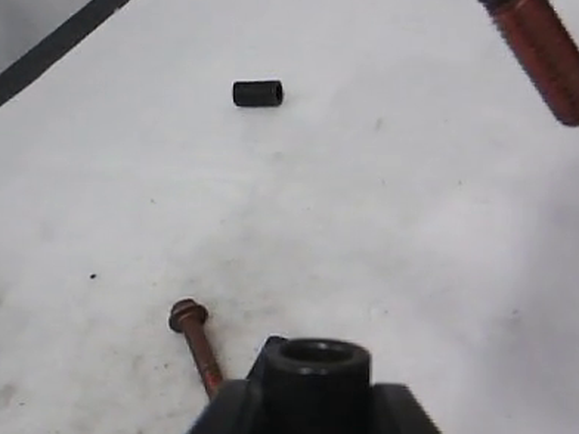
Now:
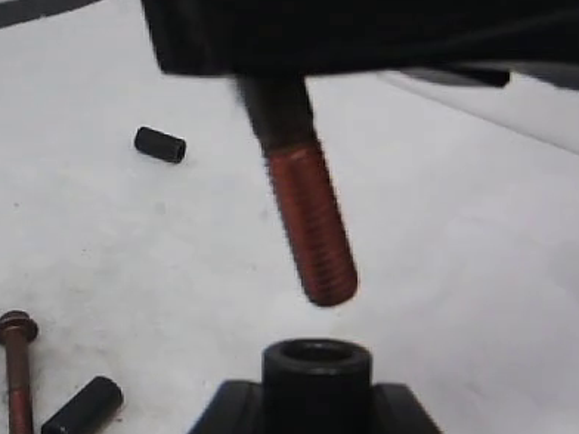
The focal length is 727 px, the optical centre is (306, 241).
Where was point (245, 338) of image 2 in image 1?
[401, 256]
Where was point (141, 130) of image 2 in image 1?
[235, 86]
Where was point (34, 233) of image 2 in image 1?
[176, 221]
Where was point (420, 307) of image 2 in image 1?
[568, 163]
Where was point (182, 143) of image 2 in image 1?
[277, 84]
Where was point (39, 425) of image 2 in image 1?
hidden
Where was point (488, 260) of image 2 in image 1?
out of view
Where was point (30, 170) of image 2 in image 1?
[153, 163]
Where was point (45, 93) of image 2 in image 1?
[142, 84]
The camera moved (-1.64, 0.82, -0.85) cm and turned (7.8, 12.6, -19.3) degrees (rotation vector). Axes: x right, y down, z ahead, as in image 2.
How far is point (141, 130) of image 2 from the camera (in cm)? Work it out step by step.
Match in image 1: (235, 86)
Lens distortion: small
Corrected for the turn = (235, 86) rotated by (-7.8, -12.6, 19.3) degrees = (115, 140)
Parallax in x = 115 - 141 = -26 px
Pixels from centre = 115 - 306 = -191 px
Depth = (focal length * move right - pixels from centre * move ahead) / parallax = (727 * (-1.64) - (-191) * (-0.85)) / (-26) = (-1192.28 - 162.35) / (-26) = -1354.63 / (-26) = 52.1 cm
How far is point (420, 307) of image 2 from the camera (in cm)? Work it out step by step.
Match in image 1: (568, 163)
Lens distortion: small
Corrected for the turn = (568, 163) rotated by (-7.8, -12.6, 19.3) degrees = (395, 323)
Parallax in x = 395 - 420 = -25 px
Pixels from centre = 395 - 306 = 89 px
Depth = (focal length * move right - pixels from centre * move ahead) / parallax = (727 * (-1.64) - 89 * (-0.85)) / (-25) = (-1192.28 - (-75.65)) / (-25) = -1116.63 / (-25) = 44.7 cm
